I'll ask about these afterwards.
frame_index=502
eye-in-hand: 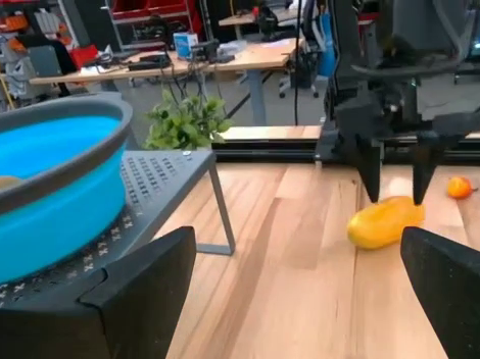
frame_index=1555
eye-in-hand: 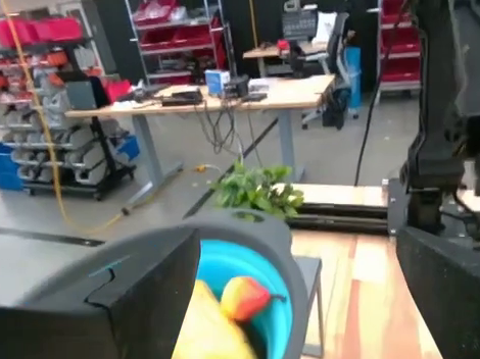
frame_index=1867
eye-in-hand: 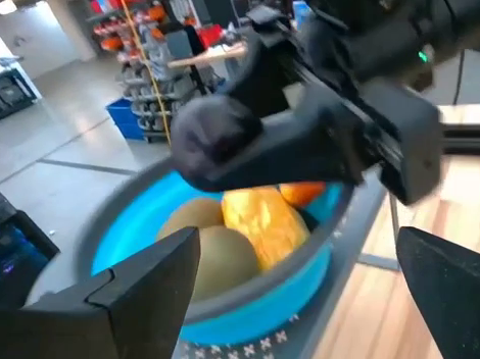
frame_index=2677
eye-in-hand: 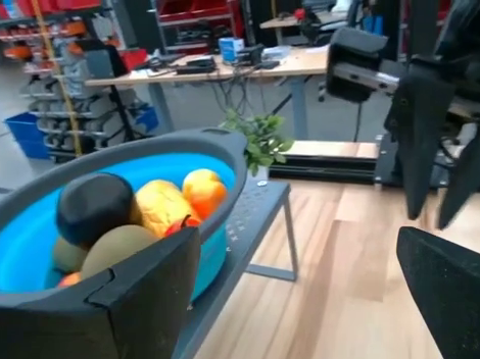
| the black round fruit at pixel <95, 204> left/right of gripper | left |
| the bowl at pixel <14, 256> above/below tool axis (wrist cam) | down: 7.3 cm |
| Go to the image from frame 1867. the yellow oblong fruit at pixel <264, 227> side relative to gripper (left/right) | left |
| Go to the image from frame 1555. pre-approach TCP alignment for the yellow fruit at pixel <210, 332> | left: 5.0 cm, down: 10.7 cm |
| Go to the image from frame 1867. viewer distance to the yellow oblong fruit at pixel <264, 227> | 22.5 cm |
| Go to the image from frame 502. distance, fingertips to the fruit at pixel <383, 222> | 32.4 cm |
